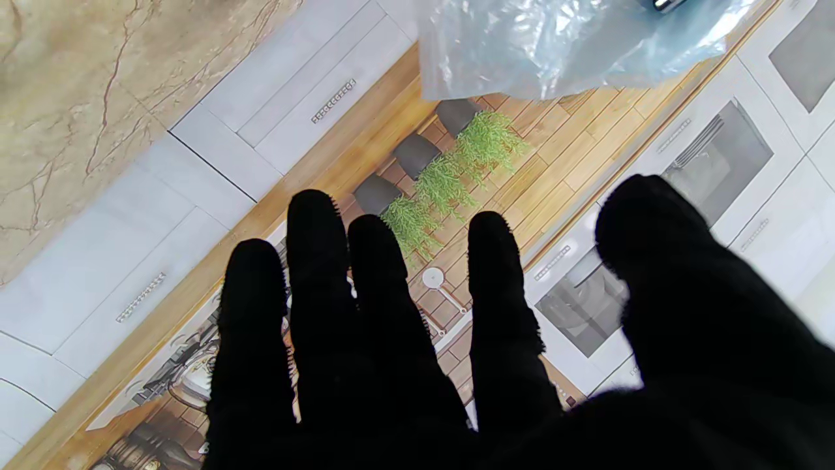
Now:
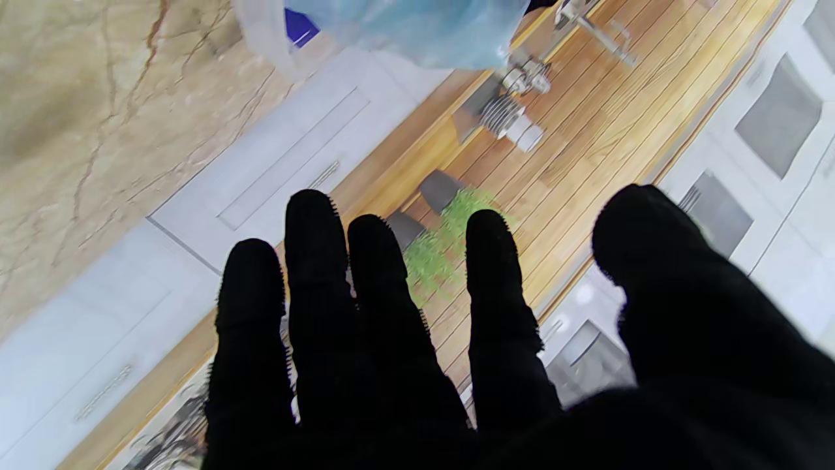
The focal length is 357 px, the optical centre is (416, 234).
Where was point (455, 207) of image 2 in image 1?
[472, 131]
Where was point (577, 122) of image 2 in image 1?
hidden
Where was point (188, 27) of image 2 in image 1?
out of view
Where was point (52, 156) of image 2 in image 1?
[83, 50]
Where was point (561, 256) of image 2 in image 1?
[574, 183]
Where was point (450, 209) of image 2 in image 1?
[466, 133]
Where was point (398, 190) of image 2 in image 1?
[414, 112]
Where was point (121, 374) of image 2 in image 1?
[156, 280]
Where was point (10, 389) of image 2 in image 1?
[57, 290]
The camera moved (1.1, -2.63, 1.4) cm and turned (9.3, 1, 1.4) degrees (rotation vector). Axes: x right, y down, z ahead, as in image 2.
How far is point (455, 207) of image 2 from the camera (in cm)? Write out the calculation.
Match in image 1: (472, 131)
Lens distortion: small
Without the rotation = (472, 131) rotated by (-9.3, -1, -1.4) degrees = (462, 190)
Disparity in y = 190 - 207 = -17 px
Pixels from centre = 190 - 234 = -44 px
Depth = (focal length · move down - pixels from centre · move ahead) / disparity = (357 · (-2.63) - (-44) · 1.4) / (-17) = (-938.91 - (-61.6)) / (-17) = -877.31 / (-17) = 51.6 cm
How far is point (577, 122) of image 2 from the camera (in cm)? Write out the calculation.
Match in image 1: hidden, so can't triangulate
Depth ≈ 55.2 cm
